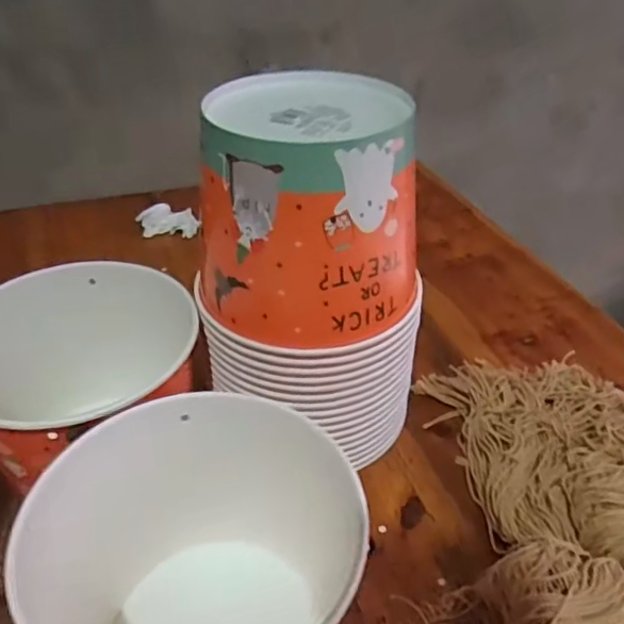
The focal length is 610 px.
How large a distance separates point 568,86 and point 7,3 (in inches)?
31.83

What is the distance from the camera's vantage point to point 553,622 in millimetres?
303

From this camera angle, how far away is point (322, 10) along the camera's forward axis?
788mm

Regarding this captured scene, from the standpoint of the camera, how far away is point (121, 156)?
0.800m

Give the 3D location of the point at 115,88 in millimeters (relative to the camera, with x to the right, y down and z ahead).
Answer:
(-243, -276, 760)

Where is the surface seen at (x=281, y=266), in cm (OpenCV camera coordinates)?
(-1.8, -2.7, 36.7)

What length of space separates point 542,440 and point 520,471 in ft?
0.114

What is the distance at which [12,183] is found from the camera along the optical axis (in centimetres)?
81.2

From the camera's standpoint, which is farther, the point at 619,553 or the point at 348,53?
the point at 348,53

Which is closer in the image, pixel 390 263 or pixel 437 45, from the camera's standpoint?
pixel 390 263

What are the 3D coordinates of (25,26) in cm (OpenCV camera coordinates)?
(-33.2, -33.1, 71.1)

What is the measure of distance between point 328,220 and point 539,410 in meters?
0.235

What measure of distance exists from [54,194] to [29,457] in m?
0.552

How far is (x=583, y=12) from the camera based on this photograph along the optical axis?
36.55 inches

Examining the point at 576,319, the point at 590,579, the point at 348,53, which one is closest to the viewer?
the point at 590,579

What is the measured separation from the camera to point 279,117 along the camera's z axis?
38.6 centimetres

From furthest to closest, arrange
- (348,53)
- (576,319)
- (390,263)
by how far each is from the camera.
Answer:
1. (348,53)
2. (576,319)
3. (390,263)

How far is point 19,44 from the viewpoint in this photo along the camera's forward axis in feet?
2.375

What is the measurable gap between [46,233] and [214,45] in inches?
12.39

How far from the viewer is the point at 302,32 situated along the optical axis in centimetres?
79.5

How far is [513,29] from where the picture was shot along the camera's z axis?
92.7 cm

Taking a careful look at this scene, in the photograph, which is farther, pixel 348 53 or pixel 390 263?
pixel 348 53

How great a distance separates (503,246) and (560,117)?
1.370ft
